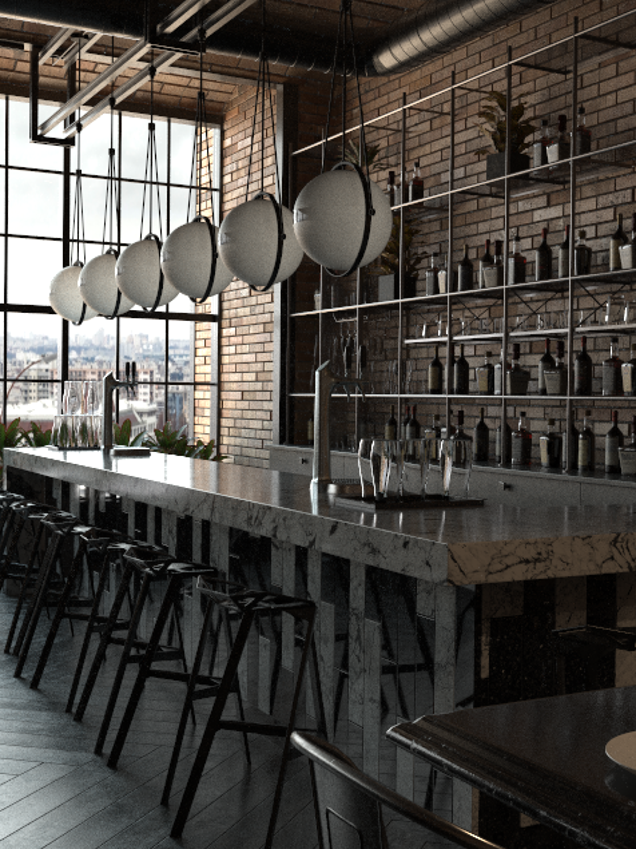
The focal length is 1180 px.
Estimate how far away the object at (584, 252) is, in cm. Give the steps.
Edge pixels: (583, 229), (583, 276)
Actual size ≈ 23.0 cm
Apparent size = 276 − 229 = 47 px
Depth = focal length × actual size ÷ apparent size = 1180 × 23.0 ÷ 47 = 577.4 cm
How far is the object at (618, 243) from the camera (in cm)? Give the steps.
Edge pixels: (622, 214), (615, 271)
Actual size ≈ 27.4 cm
Apparent size = √((622 − 615)² + (271 − 214)²) = 57 px
Depth = focal length × actual size ÷ apparent size = 1180 × 27.4 ÷ 57 = 567.2 cm
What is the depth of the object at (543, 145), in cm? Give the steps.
Edge pixels: (547, 121), (535, 177)
Actual size ≈ 29.9 cm
Apparent size = √((547 − 535)² + (177 − 121)²) = 57 px
Depth = focal length × actual size ÷ apparent size = 1180 × 29.9 ÷ 57 = 619.0 cm
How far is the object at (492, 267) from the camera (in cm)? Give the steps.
Edge pixels: (496, 240), (497, 287)
Actual size ≈ 25.6 cm
Apparent size = √((497 − 496)² + (287 − 240)²) = 47 px
Depth = focal length × actual size ÷ apparent size = 1180 × 25.6 ÷ 47 = 642.7 cm
